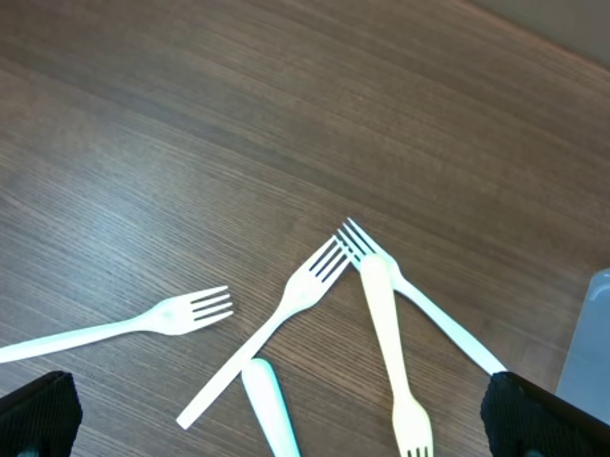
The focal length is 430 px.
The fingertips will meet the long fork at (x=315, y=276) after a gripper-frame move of 0.9 inches to the right, 3.8 inches down and 8.3 inches forward.
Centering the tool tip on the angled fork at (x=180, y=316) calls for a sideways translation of 2.9 inches to the left.
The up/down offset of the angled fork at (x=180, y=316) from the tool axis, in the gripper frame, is 4.4 inches down.
